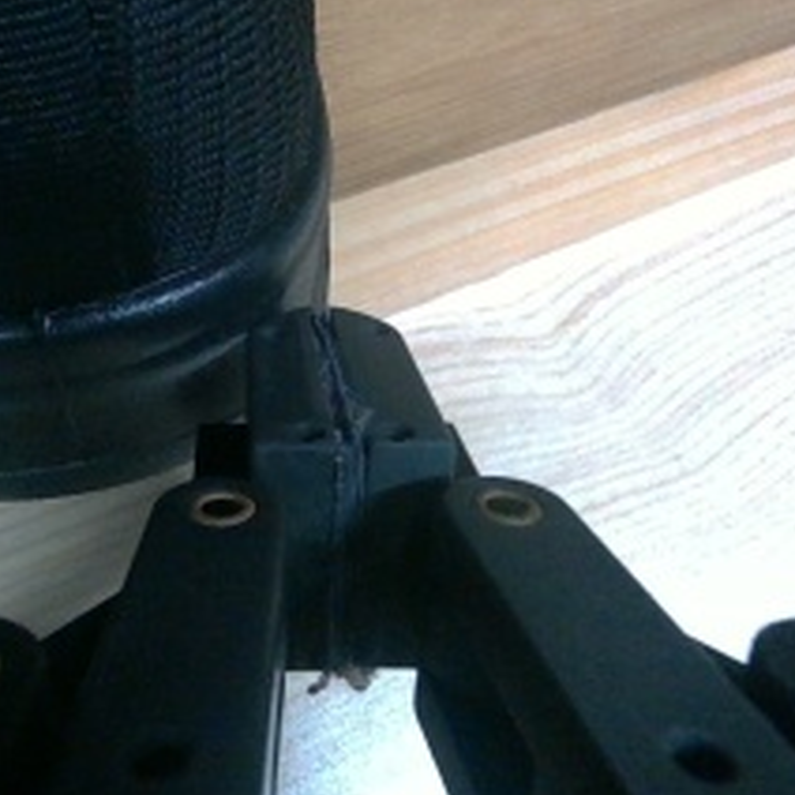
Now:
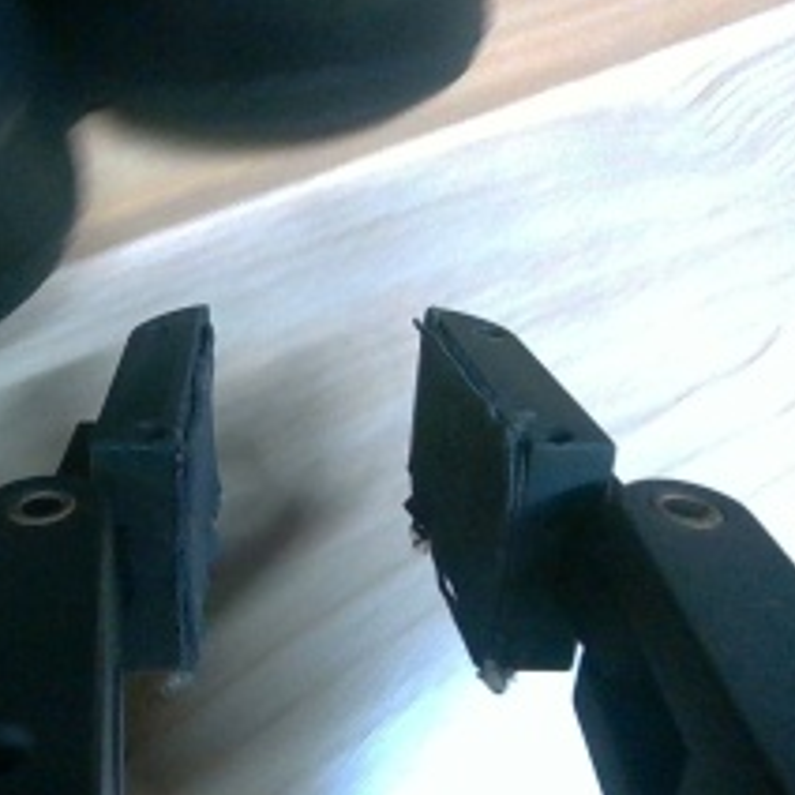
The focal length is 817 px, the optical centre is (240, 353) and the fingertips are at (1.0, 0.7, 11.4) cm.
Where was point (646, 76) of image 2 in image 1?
[506, 295]
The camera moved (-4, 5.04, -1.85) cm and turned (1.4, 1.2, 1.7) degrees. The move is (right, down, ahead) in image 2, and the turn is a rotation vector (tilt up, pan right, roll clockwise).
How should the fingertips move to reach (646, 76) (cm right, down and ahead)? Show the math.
Same point in image 1: (506, 295)
Lens distortion: small
With the camera's turn undone = (506, 295) rotated by (-1.4, -1.2, -1.7) degrees = (485, 308)
Shift in y = 308 − 76 = 232 px
Pixels from centre = 308 − 353 = -45 px
Depth = (focal length × move down − pixels from centre × move ahead) ÷ shift = (817 × 5.04 − (-45) × (-1.85)) ÷ 232 = (4117.68 − 83.25) ÷ 232 = 4034.43 ÷ 232 = 17.4 cm
Right of the camera = (x − centre x) × depth ÷ focal length = (646 − 240) × 17.4 ÷ 817 = 8.6 cm
Down from the camera = (y − centre y) × depth ÷ focal length = (76 − 353) × 17.4 ÷ 817 = -5.9 cm
From the fingertips = (right, down, depth) − fingertips = (8.6, -5.9, 17.4) − (1.0, 0.7, 11.4) = (7.6, -6.6, 6.0) cm
Between the fingers? no
